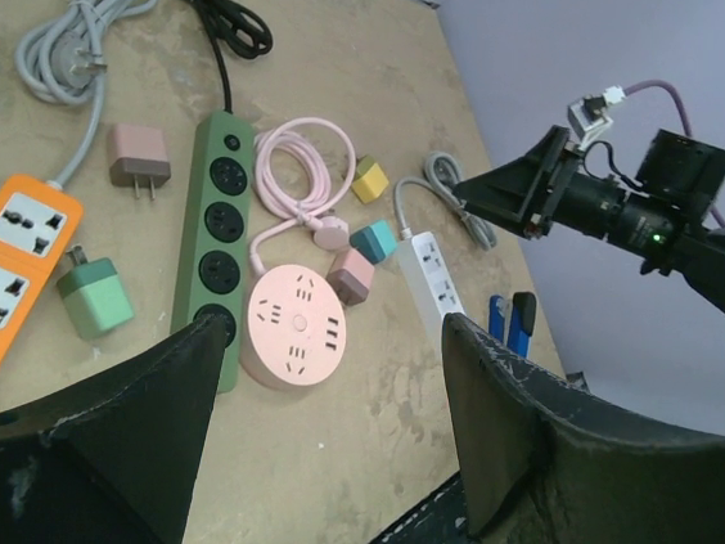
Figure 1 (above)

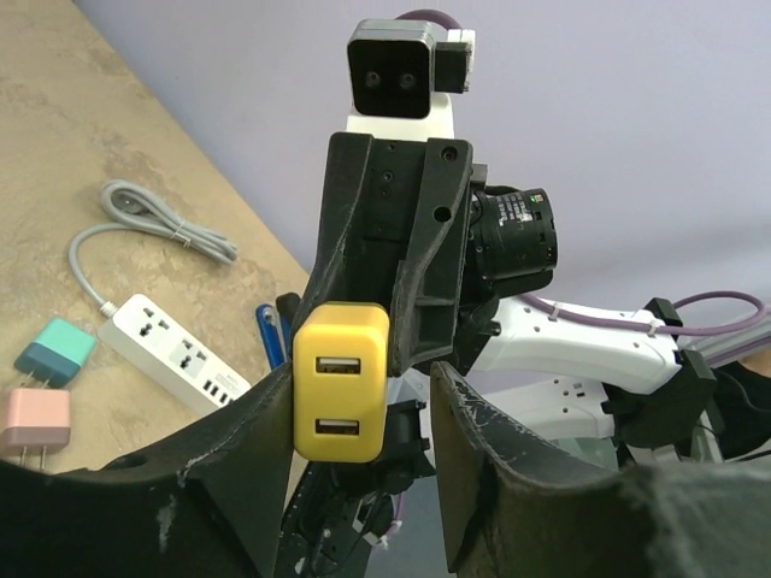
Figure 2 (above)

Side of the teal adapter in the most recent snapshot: left.
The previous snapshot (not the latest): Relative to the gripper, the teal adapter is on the left.
